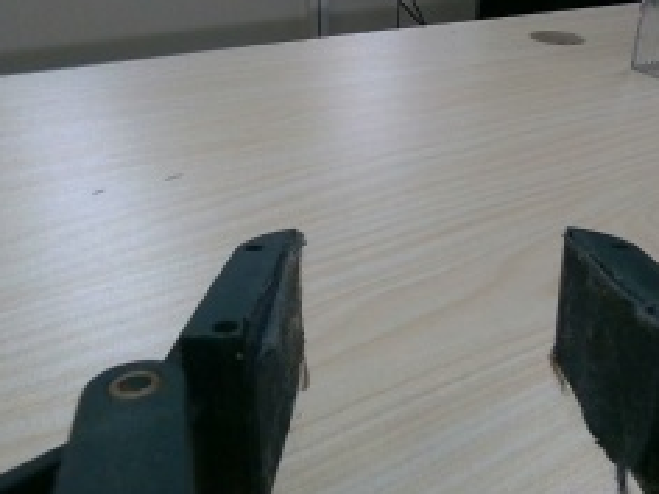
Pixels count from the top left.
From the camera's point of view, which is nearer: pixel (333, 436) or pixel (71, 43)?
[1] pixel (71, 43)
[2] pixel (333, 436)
2

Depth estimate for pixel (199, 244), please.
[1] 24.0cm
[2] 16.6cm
1

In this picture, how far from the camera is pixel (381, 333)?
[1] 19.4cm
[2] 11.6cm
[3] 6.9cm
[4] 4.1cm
1

